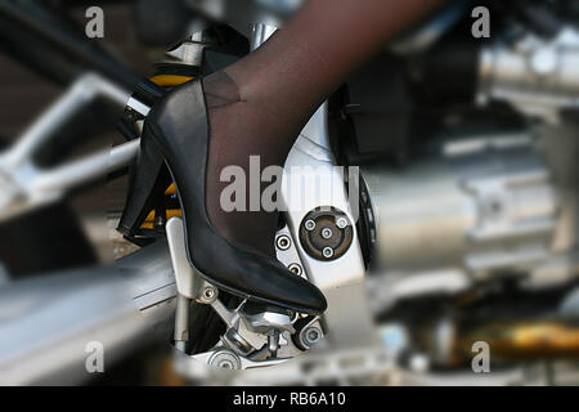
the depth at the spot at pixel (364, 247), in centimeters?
~128.5 cm
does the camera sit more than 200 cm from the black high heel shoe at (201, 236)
no
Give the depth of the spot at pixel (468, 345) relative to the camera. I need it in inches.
~48.2 in
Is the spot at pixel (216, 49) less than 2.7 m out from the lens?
yes
